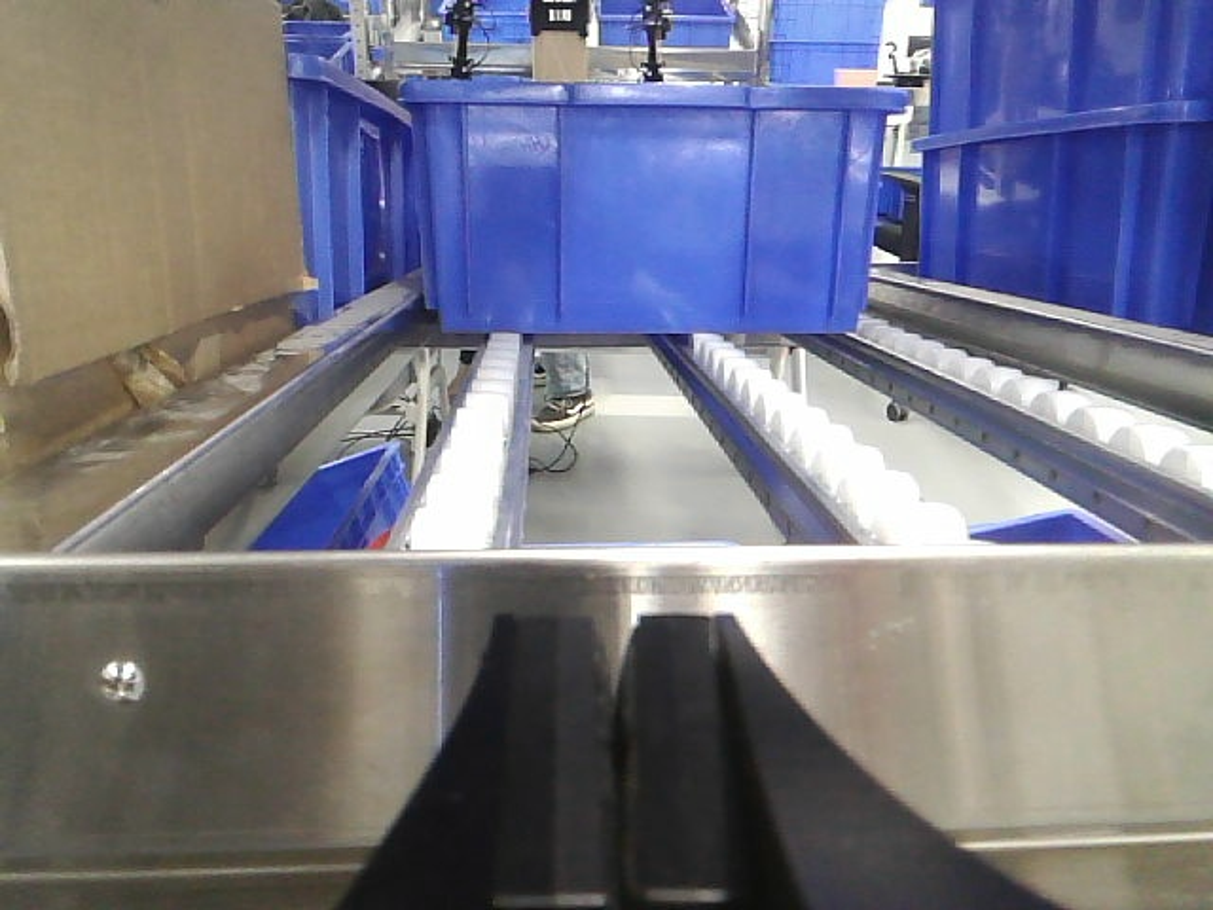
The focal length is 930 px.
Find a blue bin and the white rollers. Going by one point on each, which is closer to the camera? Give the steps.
Blue bin: pixel (645, 200), depth ≈ 67.8 cm
White rollers: pixel (474, 474), depth ≈ 34.4 cm
Depths: 34.4 < 67.8
Closer: white rollers
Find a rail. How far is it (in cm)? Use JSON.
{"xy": [249, 702], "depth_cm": 20.2}
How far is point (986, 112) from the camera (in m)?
0.80
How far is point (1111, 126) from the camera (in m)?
0.68
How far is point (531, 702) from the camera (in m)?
0.09
